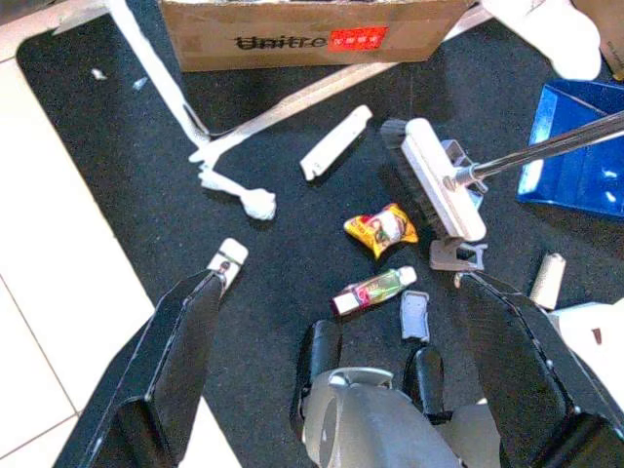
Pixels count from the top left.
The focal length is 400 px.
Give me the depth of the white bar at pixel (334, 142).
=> About 695 millimeters
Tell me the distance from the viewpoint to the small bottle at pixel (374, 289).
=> About 688 millimeters
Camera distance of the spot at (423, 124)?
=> About 606 millimeters
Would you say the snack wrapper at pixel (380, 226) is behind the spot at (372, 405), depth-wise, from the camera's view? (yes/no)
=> Yes
